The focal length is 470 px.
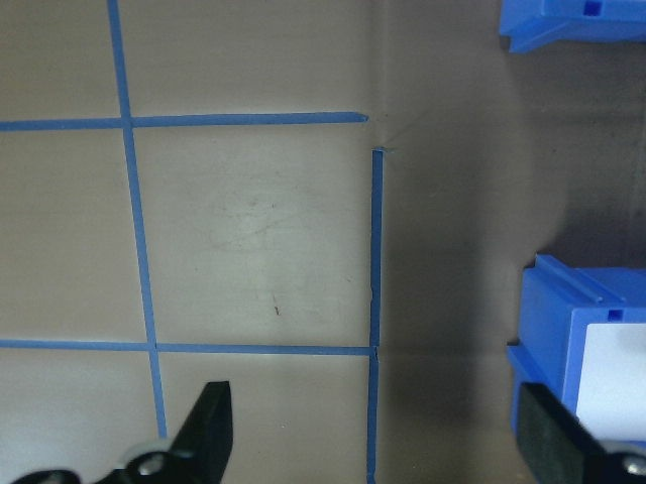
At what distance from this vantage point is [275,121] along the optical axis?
43.3 centimetres

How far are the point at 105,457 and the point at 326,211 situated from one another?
39.4cm

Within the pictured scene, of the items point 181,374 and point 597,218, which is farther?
point 181,374

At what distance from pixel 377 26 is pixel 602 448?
382 mm

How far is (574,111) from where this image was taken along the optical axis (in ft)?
1.35

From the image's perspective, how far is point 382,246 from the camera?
1.498ft

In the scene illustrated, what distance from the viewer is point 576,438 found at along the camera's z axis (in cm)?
10.9

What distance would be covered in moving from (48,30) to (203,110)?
15.7 cm

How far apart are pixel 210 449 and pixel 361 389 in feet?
1.31

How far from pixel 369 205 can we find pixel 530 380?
21.6cm

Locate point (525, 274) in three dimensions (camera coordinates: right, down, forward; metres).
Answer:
(0.190, 0.031, 0.447)

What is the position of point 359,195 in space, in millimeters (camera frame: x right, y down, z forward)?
(31, -45, 445)

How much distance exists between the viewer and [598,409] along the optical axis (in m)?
0.48

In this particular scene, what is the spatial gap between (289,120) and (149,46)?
0.466 ft

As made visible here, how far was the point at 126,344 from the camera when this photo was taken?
0.51m

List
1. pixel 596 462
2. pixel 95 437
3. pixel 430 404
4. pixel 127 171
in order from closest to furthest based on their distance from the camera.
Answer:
1. pixel 596 462
2. pixel 127 171
3. pixel 430 404
4. pixel 95 437

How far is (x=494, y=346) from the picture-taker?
0.47m

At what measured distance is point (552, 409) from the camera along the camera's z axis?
4.77 inches

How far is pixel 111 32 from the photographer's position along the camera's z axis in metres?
0.42

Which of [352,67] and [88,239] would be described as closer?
[352,67]

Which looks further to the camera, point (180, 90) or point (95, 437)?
point (95, 437)

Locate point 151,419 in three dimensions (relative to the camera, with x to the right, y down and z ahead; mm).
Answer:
(-198, 201, 528)

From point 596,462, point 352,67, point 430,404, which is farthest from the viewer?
point 430,404
